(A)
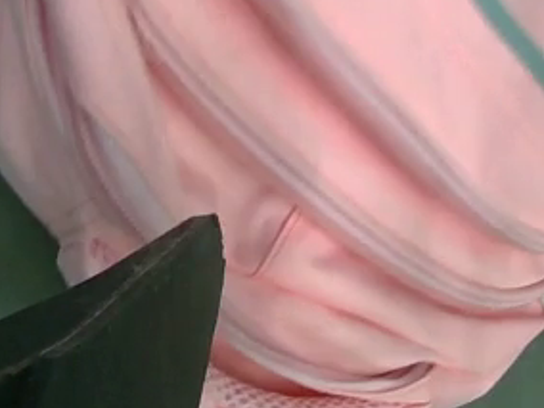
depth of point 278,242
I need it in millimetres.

231

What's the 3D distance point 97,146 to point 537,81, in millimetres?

151

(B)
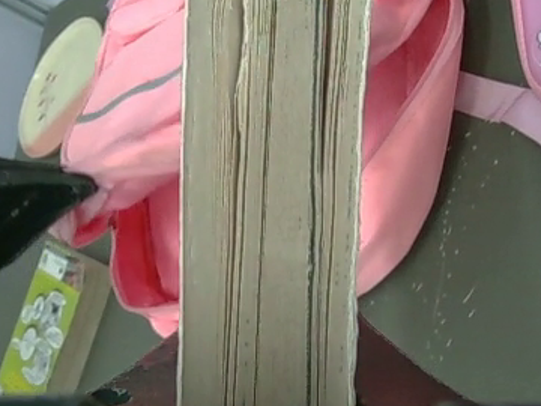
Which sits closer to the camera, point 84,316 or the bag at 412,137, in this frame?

bag at 412,137

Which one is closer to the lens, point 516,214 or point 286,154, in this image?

point 286,154

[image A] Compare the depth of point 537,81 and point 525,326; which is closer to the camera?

point 537,81

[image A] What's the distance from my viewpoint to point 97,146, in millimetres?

186

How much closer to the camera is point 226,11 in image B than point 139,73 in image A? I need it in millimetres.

109

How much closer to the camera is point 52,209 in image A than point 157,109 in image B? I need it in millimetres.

184

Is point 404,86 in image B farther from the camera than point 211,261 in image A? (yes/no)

Yes.

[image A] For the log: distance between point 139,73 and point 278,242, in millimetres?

71

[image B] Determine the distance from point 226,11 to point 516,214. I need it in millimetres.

314

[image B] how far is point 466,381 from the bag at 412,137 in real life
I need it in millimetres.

149

